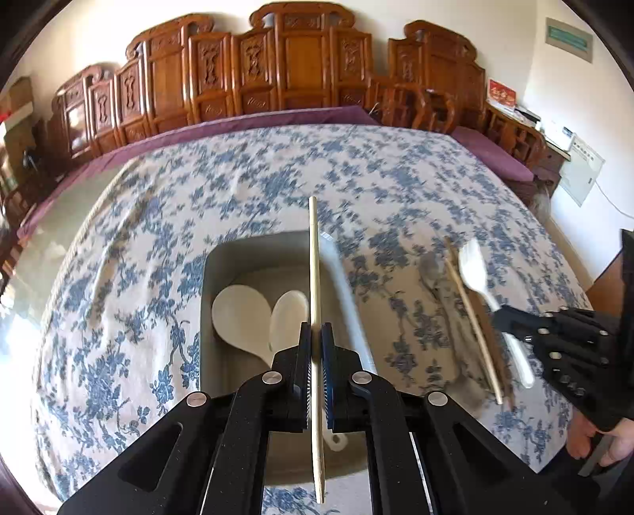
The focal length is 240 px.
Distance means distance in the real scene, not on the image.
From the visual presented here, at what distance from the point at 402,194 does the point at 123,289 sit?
0.443m

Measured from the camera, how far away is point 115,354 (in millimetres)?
192

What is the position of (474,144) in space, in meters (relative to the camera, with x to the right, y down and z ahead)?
(0.740, -0.591, 0.857)

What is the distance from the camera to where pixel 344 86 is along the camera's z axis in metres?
0.974

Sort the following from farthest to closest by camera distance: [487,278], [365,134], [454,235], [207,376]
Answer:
[365,134]
[454,235]
[487,278]
[207,376]

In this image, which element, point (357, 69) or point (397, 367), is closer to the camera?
point (397, 367)

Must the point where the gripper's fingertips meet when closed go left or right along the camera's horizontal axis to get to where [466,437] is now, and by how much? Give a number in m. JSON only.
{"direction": "right", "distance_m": 0.045}

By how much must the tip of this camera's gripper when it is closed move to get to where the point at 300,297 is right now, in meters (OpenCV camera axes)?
(-0.014, -0.009, 0.090)

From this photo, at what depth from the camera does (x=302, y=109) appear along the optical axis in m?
1.011

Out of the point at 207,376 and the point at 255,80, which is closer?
the point at 207,376

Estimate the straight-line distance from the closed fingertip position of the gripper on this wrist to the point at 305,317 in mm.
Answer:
86

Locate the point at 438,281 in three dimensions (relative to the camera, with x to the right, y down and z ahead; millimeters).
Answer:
(146, 15, 267)

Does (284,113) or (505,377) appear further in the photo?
(284,113)

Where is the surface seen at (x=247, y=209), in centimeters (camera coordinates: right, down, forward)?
(-10.0, -8.7, 33.6)

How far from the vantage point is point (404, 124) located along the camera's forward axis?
763mm

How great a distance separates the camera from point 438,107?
27.20 inches

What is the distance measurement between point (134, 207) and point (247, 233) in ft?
0.833

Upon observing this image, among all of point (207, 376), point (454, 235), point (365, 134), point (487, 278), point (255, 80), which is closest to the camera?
point (207, 376)

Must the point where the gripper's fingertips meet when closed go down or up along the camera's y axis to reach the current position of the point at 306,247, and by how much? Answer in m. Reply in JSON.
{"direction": "up", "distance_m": 0.058}

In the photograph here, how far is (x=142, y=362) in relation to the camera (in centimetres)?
19.3

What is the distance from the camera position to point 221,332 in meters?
0.196

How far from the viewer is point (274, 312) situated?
21.6cm

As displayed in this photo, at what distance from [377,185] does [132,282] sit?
1.312 feet

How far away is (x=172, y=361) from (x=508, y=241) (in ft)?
1.659

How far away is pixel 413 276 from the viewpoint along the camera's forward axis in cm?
27.1

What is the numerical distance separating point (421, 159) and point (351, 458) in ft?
1.816

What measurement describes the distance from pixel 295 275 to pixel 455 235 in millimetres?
245
